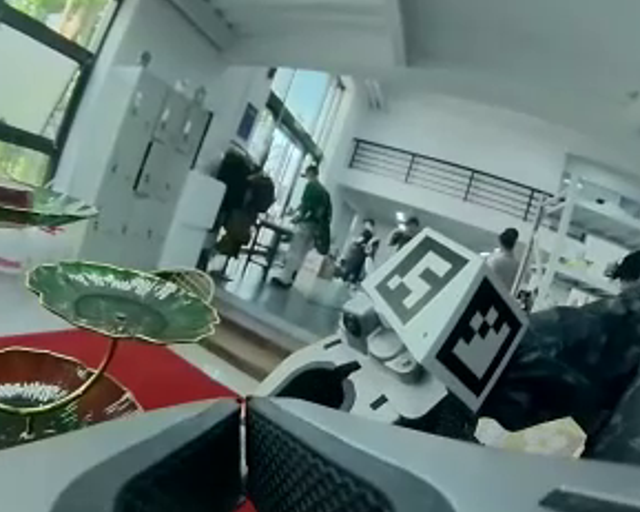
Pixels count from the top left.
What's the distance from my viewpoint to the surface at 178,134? It's roughly 2.57 metres from the lens.
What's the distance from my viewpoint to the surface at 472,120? It's roughly 6.98 metres from the lens.
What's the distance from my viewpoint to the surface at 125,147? It's roughly 2.13 metres from the lens.
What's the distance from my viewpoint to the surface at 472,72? It's roughly 2.56 metres from the lens.
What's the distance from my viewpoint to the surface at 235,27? It's roughly 3.03 metres from the lens.
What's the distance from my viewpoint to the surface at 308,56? It's roughly 2.93 metres from the lens.
